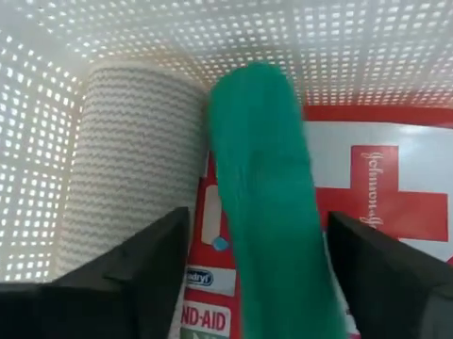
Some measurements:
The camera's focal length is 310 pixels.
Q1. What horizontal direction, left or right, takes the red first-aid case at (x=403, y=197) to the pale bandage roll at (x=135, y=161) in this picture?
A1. Left.

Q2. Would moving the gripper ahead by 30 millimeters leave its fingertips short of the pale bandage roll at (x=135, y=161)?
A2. Nope.

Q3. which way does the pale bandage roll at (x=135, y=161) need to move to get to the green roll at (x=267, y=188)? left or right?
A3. Right.

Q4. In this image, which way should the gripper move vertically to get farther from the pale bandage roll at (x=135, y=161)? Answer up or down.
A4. Down.

